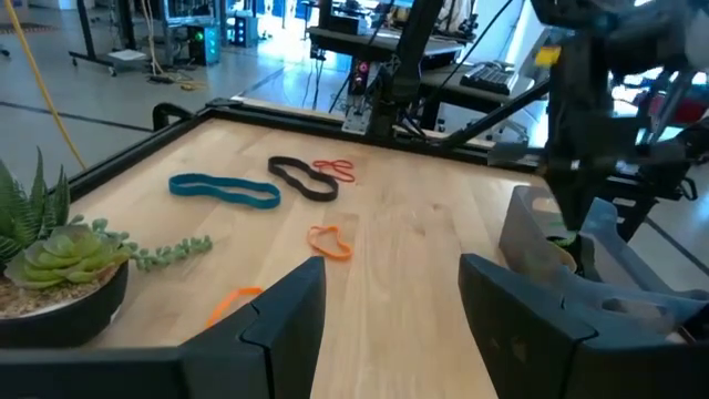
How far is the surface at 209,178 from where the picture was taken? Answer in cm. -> 51.5 cm
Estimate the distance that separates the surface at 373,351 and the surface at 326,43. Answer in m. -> 1.217 m
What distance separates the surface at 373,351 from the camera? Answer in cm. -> 31.6 cm
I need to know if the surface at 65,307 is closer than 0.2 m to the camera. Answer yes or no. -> no
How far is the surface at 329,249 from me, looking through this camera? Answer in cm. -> 43.1 cm
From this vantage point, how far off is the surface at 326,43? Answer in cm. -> 129.7 cm
